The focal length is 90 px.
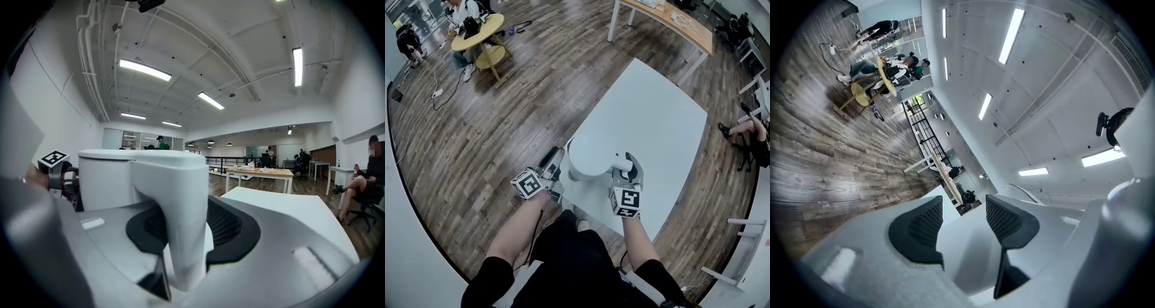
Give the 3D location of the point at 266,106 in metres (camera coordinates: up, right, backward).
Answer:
(1.747, 2.759, -2.752)

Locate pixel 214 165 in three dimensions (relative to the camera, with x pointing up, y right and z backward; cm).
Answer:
(-75.4, 112.6, -507.0)

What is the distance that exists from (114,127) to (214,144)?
594.7 cm

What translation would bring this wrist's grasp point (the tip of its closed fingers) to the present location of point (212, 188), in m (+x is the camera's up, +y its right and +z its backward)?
(-1.013, 0.510, -2.393)

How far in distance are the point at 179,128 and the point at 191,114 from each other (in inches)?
61.74

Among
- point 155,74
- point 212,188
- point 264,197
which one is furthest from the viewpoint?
point 212,188

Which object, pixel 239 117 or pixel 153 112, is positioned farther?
pixel 153 112

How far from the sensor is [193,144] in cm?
592.6

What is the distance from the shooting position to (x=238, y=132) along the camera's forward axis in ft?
12.435

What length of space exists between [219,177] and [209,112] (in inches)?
138.69

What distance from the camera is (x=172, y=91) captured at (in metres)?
3.168

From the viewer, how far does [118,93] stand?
9.413ft

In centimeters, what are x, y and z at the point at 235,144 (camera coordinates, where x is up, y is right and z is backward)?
(46.0, 258.3, -545.0)

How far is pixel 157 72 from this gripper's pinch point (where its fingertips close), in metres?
2.333

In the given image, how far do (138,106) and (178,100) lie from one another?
207.8 centimetres

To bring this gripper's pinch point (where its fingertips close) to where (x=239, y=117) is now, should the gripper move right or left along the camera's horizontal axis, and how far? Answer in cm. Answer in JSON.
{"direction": "right", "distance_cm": 195.2}

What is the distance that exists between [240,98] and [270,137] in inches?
125.00

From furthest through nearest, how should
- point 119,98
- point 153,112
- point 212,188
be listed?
point 153,112 > point 119,98 > point 212,188

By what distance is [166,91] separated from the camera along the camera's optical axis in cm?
316.4

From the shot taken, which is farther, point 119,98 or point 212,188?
point 119,98

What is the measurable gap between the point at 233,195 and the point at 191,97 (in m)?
4.126

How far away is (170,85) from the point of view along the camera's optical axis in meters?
2.847

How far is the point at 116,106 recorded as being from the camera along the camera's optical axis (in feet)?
11.407

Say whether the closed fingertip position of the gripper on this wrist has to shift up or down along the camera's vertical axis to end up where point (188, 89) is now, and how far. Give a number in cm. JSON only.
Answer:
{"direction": "up", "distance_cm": 246.0}

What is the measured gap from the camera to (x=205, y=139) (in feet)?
17.888

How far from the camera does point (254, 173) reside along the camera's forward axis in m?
1.242

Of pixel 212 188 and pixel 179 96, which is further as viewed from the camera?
pixel 179 96
